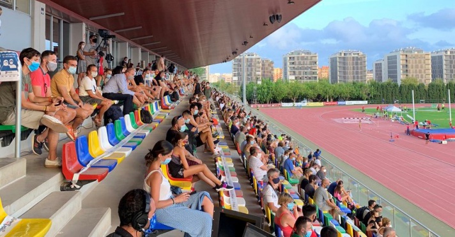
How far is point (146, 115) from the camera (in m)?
6.930
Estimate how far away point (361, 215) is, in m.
7.988
